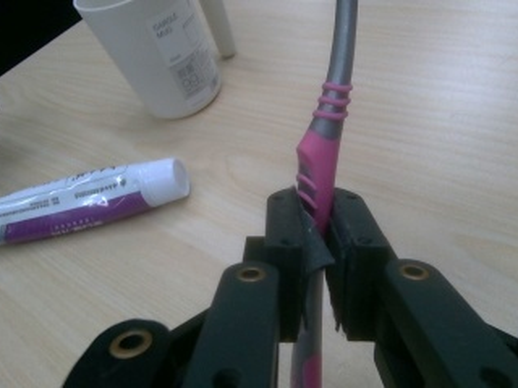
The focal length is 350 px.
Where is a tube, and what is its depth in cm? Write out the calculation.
Location: (93, 198)
Edge pixels: (54, 182), (68, 232)
Span in the image = sqrt((68 - 54)^2 + (232 - 182)^2) = 52 px
Real span ≈ 3.4 cm
Distance from the camera = focal length * real span / span in the image = 350 * 3.4 / 52 = 22.9 cm
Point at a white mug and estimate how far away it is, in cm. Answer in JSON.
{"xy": [149, 33], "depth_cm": 22.8}
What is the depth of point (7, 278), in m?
0.23
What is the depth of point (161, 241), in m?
0.22
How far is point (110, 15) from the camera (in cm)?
21.5
